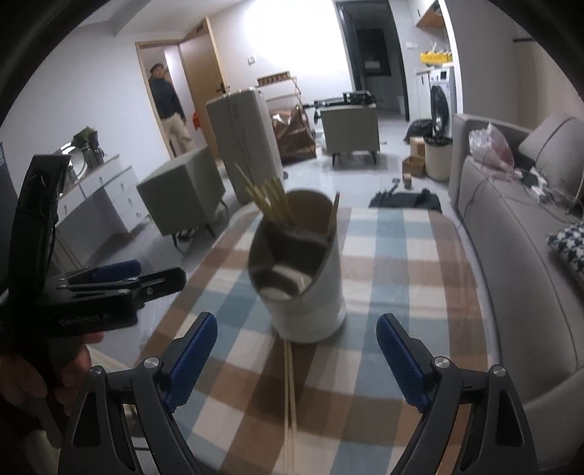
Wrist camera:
Please tell me whether the spot at (355, 66) or the spot at (450, 306) is farther from the camera. spot at (355, 66)
Is it the spot at (165, 131) or the spot at (349, 166) that's farther from the camera? spot at (165, 131)
what depth is the spot at (330, 84) at
Measure in feet. A rough figure will do. Digits only. 7
Identify whichever of the spot at (185, 425) and the spot at (419, 249) lies farther from the camera. spot at (419, 249)
